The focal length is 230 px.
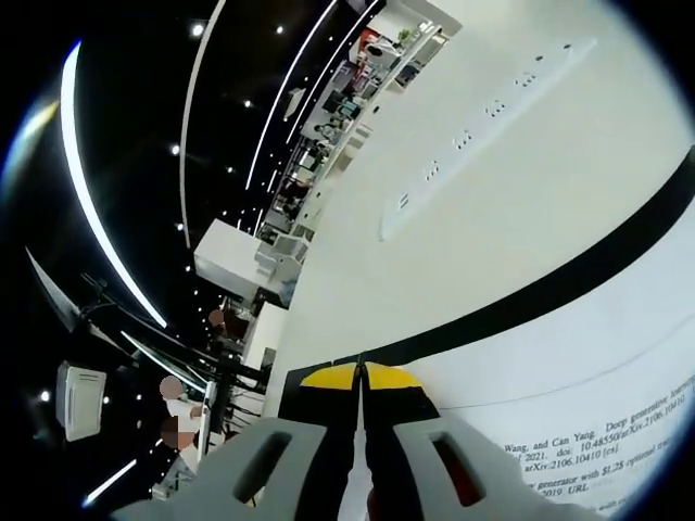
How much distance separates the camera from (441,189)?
0.149 m

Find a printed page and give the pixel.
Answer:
(608, 413)

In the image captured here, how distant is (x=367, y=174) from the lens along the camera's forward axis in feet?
1.282

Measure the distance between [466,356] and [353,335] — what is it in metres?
0.110

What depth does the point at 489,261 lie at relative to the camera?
0.089 meters

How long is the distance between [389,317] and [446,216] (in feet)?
0.240

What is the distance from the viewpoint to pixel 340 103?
4470mm

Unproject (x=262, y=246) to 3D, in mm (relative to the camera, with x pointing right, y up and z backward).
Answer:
(-1574, 305, -3600)

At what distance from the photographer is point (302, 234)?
3.188m

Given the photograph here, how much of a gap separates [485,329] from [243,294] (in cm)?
488.6

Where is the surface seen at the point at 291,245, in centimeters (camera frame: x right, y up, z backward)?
(-92.2, 27.5, -316.1)

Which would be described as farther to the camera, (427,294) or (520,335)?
(427,294)

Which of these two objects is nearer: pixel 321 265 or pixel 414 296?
pixel 414 296

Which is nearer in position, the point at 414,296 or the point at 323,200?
the point at 414,296

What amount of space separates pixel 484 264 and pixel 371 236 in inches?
6.14

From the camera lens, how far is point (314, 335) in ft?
0.886

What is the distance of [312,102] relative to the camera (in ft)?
15.368

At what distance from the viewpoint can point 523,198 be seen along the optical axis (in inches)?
3.13
